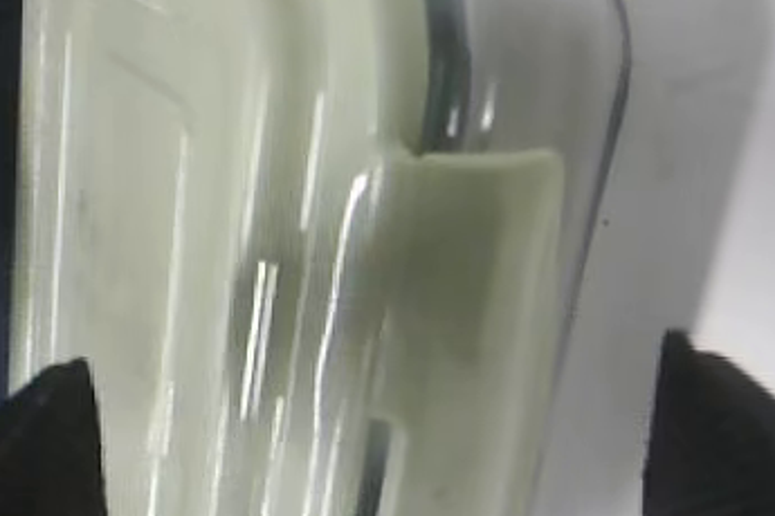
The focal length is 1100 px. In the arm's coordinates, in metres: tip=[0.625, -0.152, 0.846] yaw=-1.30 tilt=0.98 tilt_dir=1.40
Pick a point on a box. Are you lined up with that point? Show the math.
Box: at (272, 297)
Where the gripper would land, going straight down: (437, 403)
Gap right in the picture ≈ -0.015 m
Gap up in the picture ≈ 0.012 m
Picture right, in the arm's axes = (cos(yaw), sin(yaw)) = (cos(-1.30), sin(-1.30)) = (0.267, -0.964)
Picture up, in the arm's axes = (-sin(yaw), cos(yaw)) = (0.964, 0.267)
Move = gap right × picture right + gap up × picture up = -0.015 × (0.267, -0.964) + 0.012 × (0.964, 0.267) = (0.008, 0.018) m
Target = tip + move = (0.625, -0.152) + (0.008, 0.018) = (0.633, -0.134) m
Distance to move = √(0.008² + 0.018²) = 0.01970 m
Lined up (within 0.02 m)? 0.01970 < 0.02, so yes
